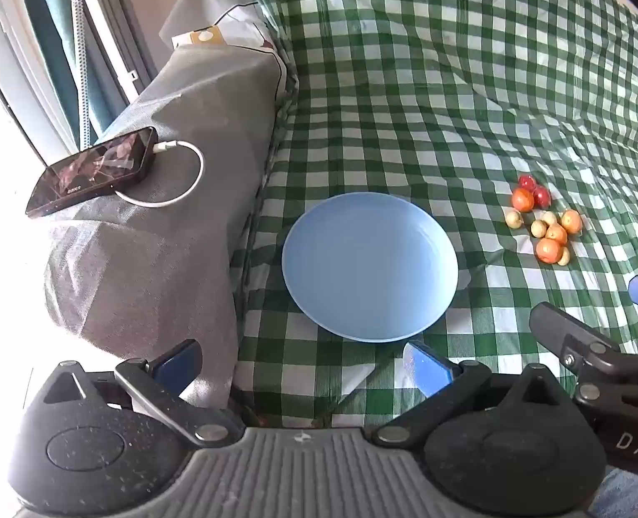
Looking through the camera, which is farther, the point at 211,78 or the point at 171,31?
the point at 171,31

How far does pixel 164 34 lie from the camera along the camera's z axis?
0.475m

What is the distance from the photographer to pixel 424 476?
46 mm

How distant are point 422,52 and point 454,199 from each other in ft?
1.100

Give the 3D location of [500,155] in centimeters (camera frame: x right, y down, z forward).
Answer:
(32.0, -18.3, 45.5)

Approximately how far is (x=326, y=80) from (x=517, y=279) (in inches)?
19.93

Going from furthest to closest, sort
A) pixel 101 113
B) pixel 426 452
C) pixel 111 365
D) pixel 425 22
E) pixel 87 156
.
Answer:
pixel 101 113 > pixel 425 22 > pixel 87 156 > pixel 111 365 > pixel 426 452

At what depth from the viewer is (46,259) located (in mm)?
180

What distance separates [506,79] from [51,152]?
1.264m

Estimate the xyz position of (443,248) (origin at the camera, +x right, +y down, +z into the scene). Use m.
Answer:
(0.146, -0.013, 0.341)

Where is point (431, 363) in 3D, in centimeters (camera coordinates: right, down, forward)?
(4.4, 4.0, 11.0)

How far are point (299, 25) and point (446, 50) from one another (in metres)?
0.300

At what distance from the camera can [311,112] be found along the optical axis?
1.787 ft

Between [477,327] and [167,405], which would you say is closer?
[167,405]

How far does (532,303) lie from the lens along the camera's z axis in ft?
1.023

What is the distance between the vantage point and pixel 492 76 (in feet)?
1.661

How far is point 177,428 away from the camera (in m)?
0.058

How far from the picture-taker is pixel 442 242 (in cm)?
34.4

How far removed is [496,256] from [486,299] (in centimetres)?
6.7

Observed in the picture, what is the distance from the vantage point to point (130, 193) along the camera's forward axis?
0.748ft

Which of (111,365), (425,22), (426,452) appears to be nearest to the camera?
(426,452)

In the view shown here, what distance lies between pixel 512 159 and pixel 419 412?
0.537 m

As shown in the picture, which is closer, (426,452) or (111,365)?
(426,452)
